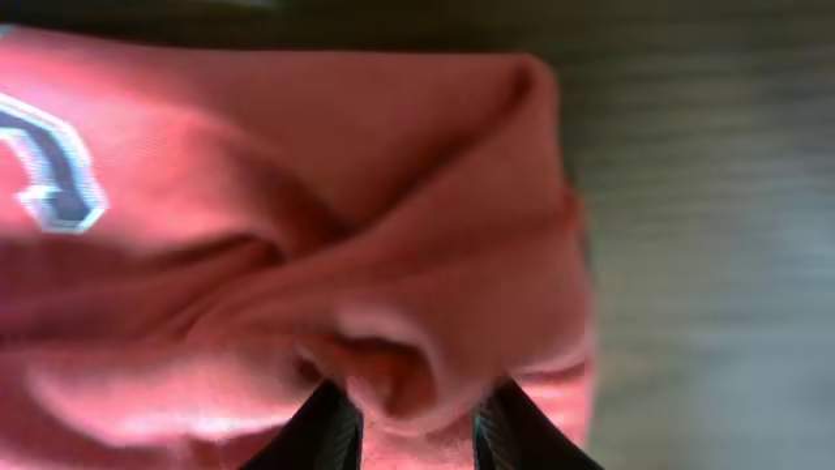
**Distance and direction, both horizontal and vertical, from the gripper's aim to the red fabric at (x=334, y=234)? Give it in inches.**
left: 0.6, then up: 1.4

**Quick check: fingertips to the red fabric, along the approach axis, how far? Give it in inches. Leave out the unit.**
0.2

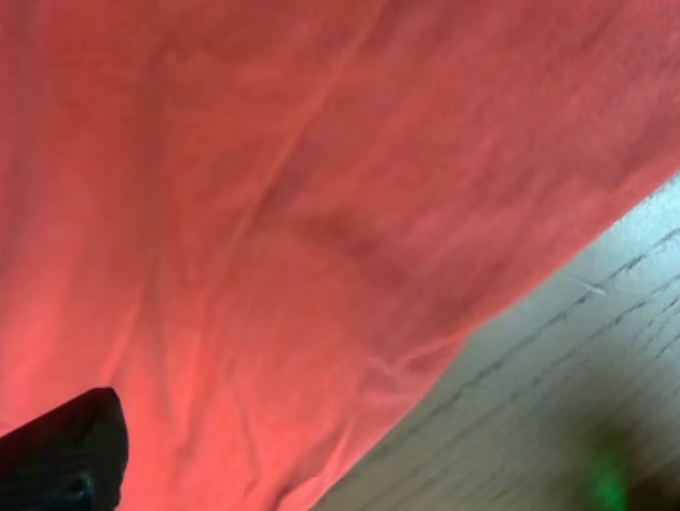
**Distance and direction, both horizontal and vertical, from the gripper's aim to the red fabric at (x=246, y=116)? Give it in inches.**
left: 2.0, then up: 0.9

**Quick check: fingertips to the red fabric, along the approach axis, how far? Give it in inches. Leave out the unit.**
3.9

